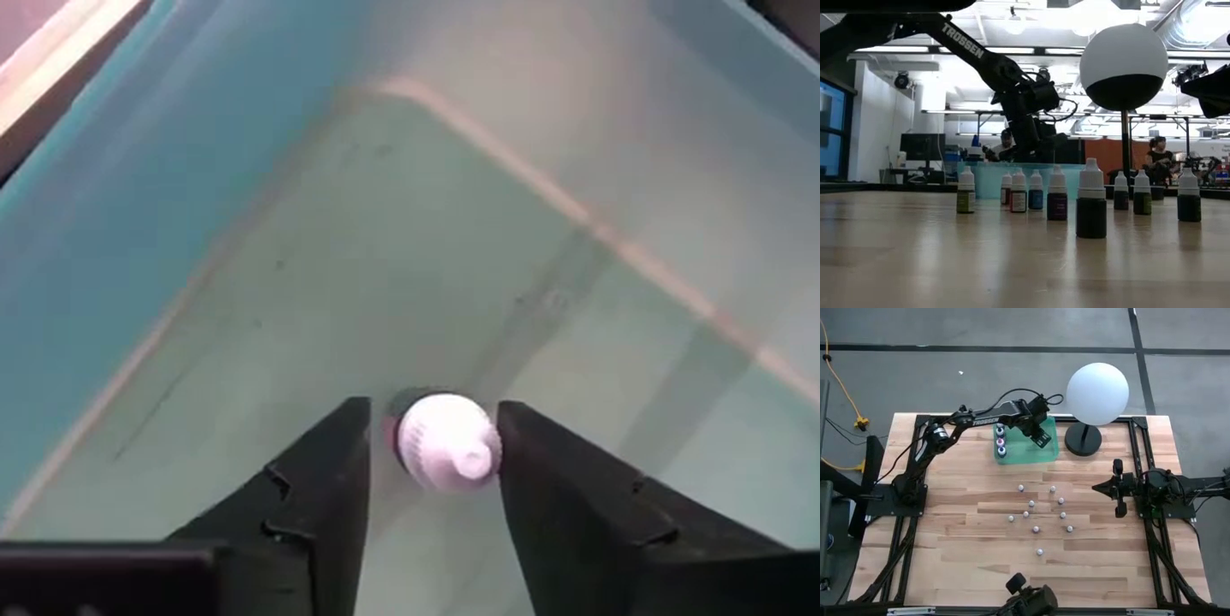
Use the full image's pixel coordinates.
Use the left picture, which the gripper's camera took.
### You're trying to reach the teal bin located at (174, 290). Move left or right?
Left.

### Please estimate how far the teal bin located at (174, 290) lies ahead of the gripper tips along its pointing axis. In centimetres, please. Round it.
About 3 centimetres.

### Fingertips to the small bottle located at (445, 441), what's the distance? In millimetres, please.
About 8 millimetres.

